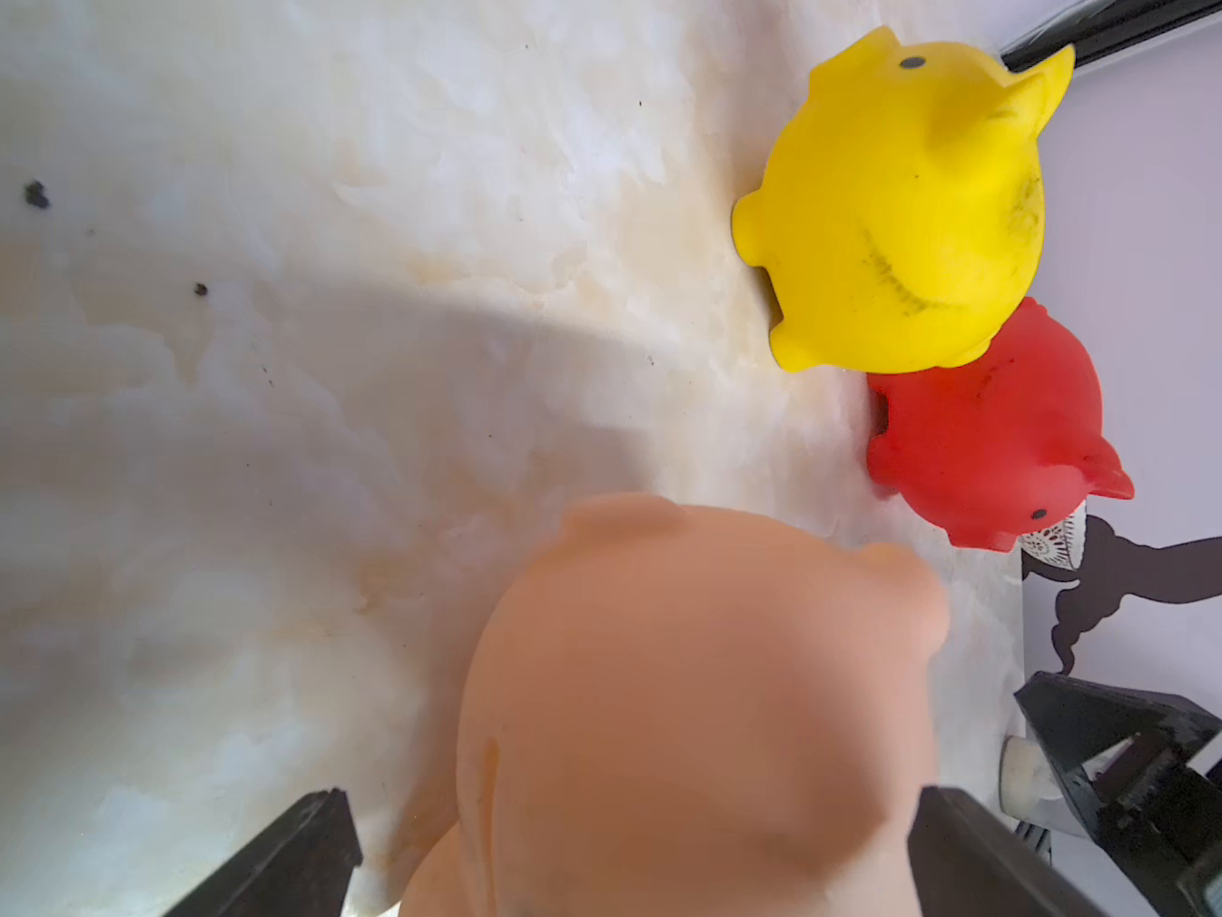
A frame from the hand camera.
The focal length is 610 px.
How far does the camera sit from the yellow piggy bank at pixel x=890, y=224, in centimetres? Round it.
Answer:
21
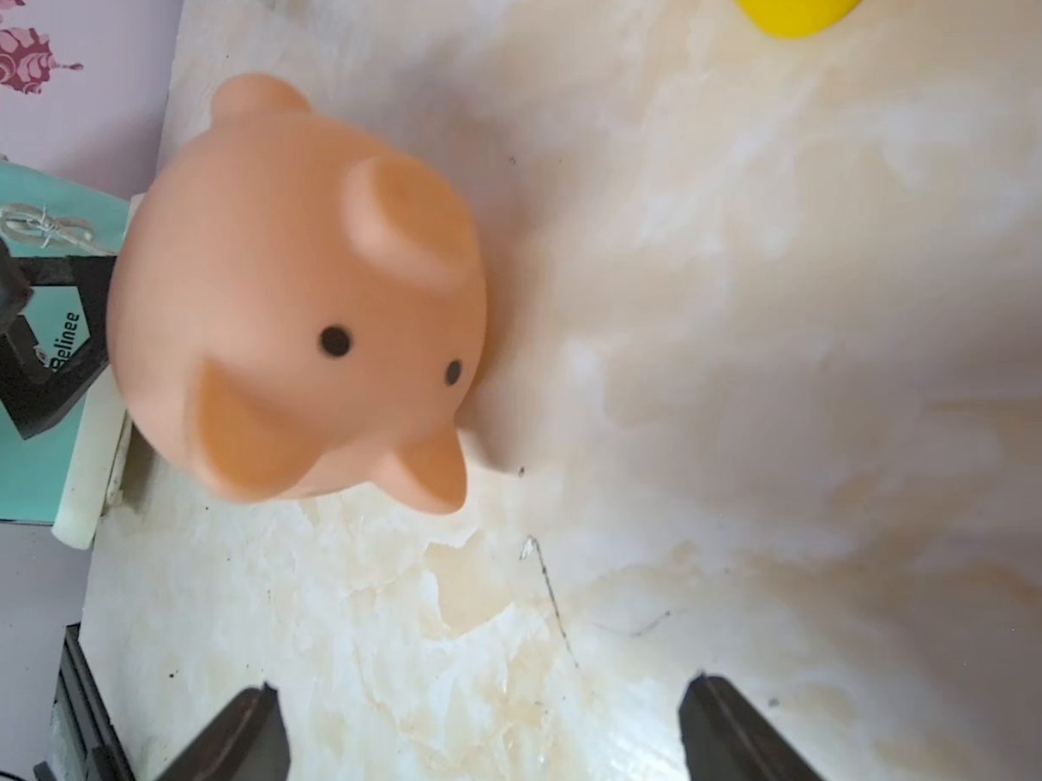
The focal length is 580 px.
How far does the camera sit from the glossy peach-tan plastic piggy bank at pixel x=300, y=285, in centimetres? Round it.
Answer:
13
